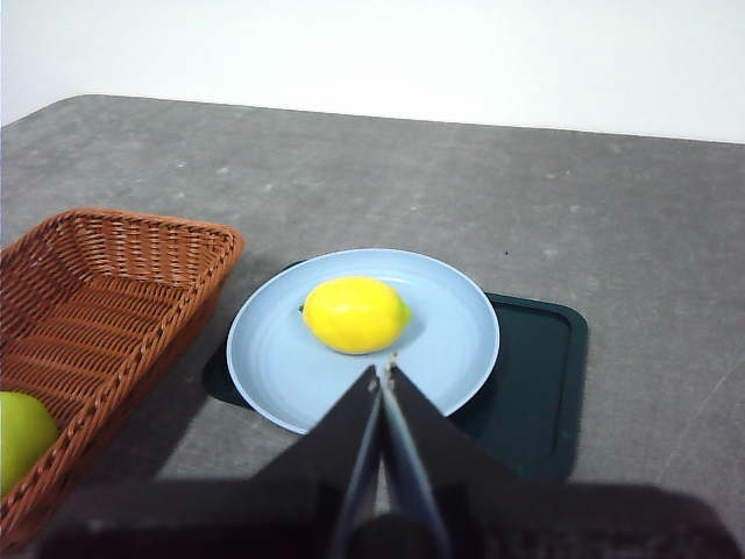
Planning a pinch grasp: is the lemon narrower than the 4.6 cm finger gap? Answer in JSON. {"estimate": false}
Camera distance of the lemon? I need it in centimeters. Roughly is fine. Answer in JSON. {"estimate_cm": 36}
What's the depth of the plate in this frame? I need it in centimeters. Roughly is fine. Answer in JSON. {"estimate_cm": 40}
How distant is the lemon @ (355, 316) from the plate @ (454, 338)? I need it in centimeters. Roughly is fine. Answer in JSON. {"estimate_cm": 8}
